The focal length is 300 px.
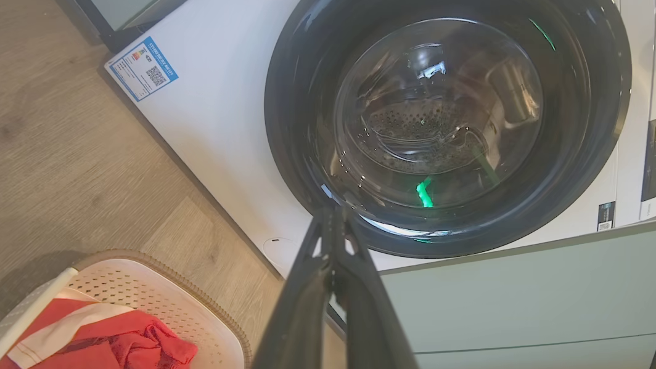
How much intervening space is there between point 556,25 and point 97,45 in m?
0.695

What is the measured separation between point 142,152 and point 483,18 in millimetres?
573

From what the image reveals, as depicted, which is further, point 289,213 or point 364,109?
point 289,213

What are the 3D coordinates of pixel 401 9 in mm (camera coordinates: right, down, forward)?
(86, -205, 343)

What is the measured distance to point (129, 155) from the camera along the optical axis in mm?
528

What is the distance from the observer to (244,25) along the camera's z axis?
402 millimetres

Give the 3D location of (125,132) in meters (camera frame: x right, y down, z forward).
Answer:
(-0.353, -0.092, 0.532)

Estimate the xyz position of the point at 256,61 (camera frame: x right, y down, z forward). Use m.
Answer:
(-0.102, -0.175, 0.430)

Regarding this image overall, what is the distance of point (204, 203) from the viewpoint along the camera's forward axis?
63.9 centimetres

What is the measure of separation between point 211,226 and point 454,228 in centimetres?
47.8

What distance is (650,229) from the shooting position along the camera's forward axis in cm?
49.4

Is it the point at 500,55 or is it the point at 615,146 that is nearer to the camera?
the point at 500,55

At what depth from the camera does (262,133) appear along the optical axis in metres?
0.503

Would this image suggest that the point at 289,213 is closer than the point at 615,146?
No

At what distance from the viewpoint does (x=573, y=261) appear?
56.5 cm

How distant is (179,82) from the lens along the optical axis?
18.87 inches

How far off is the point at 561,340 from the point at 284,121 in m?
0.903

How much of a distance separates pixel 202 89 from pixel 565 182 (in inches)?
22.38

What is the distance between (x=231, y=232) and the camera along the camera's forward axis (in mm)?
683

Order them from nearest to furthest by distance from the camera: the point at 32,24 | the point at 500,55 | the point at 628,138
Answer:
the point at 500,55 → the point at 628,138 → the point at 32,24

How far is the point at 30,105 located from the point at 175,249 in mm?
303

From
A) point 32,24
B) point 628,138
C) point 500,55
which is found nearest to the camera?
point 500,55

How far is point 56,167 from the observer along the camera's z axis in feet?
1.408
